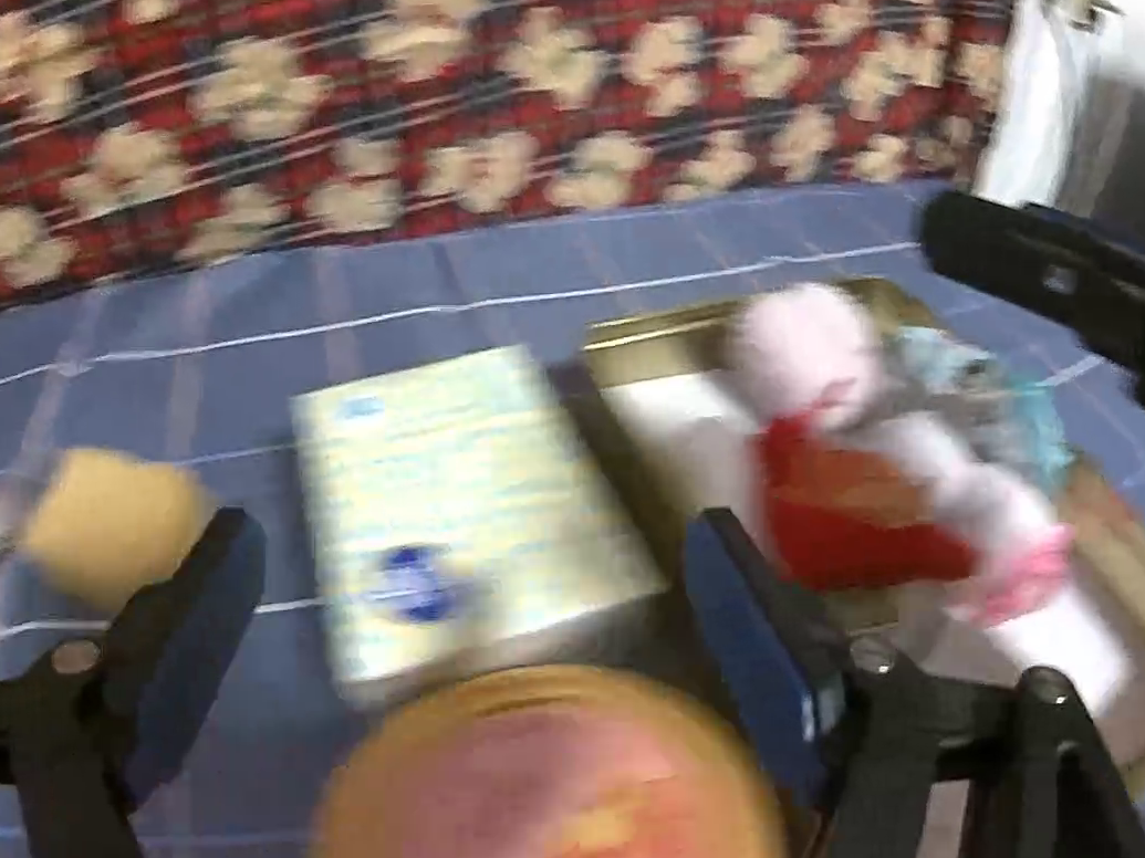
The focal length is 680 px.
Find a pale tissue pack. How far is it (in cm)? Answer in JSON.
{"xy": [459, 504], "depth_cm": 21.1}
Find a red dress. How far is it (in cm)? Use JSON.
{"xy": [857, 460], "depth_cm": 20.5}
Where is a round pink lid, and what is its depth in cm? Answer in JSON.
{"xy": [548, 836], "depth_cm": 12.6}
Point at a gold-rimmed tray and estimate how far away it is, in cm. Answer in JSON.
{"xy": [658, 333], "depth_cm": 30.8}
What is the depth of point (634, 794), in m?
0.134
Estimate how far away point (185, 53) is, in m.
0.347
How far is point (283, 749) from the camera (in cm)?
19.0
